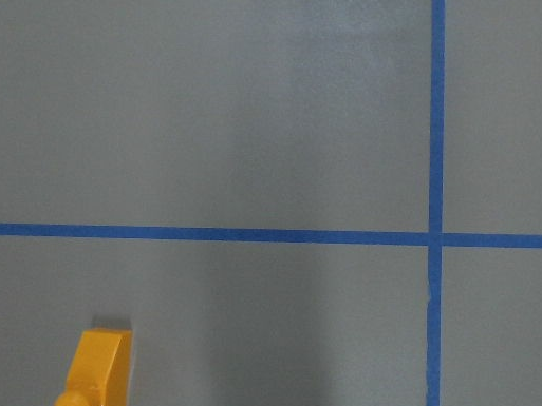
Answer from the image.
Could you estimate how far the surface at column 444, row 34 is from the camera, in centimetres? 36.9 centimetres
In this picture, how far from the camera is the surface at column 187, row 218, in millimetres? 389 millimetres
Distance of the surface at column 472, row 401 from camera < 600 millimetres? yep
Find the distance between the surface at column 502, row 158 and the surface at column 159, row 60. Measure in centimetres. 27.8 centimetres
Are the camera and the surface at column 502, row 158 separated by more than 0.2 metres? yep
